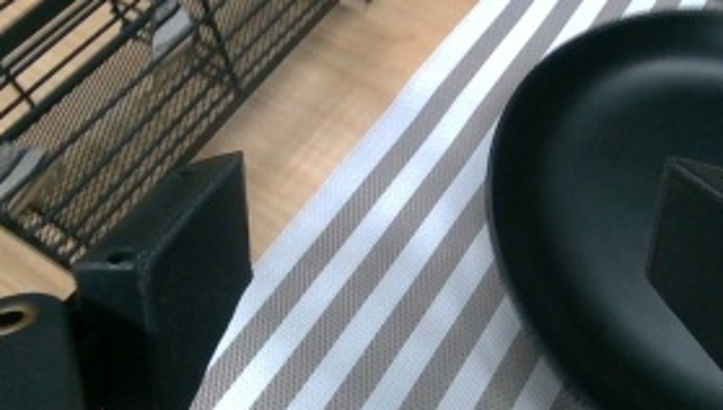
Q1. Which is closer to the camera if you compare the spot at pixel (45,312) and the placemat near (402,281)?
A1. Closer: the spot at pixel (45,312)

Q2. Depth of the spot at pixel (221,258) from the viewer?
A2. Roughly 90 mm from the viewpoint.

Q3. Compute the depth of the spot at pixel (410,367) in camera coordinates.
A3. The spot at pixel (410,367) sits about 218 mm away.

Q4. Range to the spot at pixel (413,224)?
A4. I'd estimate 246 mm.

